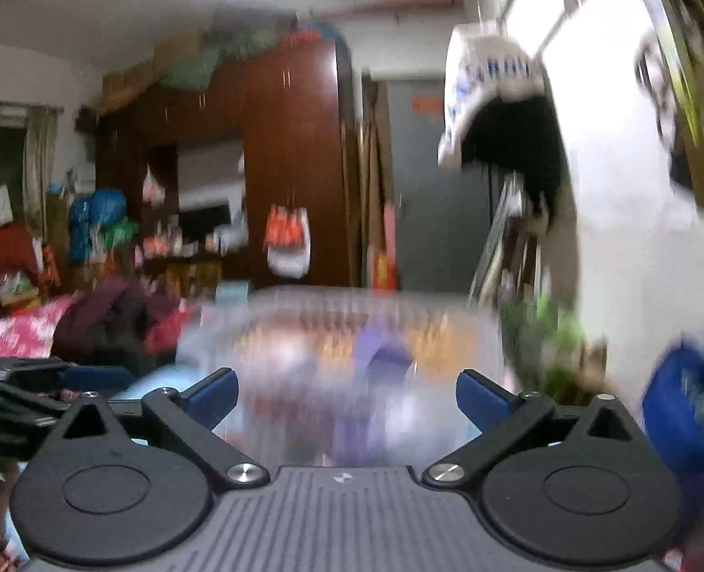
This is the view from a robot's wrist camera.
wardrobe position in the image: (288, 167)
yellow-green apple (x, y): no yellow-green apple visible
